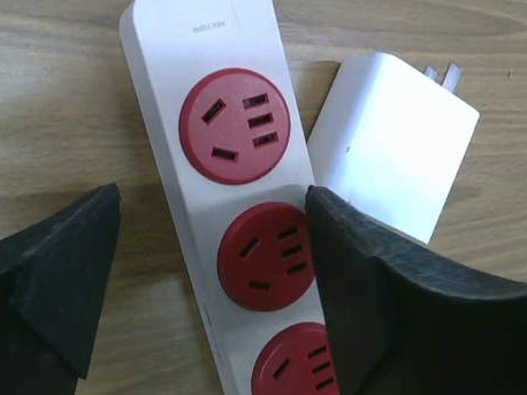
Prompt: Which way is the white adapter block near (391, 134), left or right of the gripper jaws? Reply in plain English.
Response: From the hand's current position, the white adapter block near (391, 134) is to the right.

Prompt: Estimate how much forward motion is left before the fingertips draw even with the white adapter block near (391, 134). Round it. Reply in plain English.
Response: Along the gripper's pointing direction, the white adapter block near (391, 134) lies ahead of the fingertips by 2 cm.

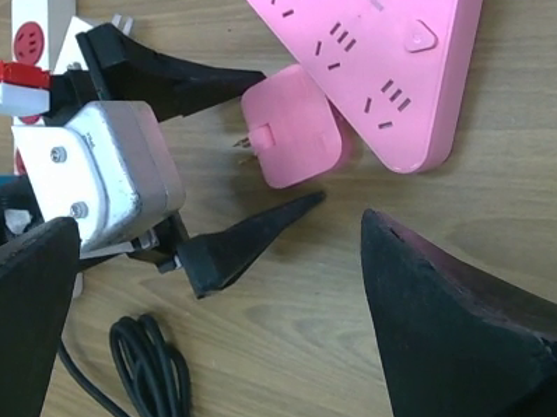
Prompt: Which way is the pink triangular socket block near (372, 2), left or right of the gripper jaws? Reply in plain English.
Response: From the hand's current position, the pink triangular socket block near (372, 2) is to the right.

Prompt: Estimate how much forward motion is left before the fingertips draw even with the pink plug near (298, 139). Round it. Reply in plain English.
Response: Along the gripper's pointing direction, the pink plug near (298, 139) lies ahead of the fingertips by 13 cm.

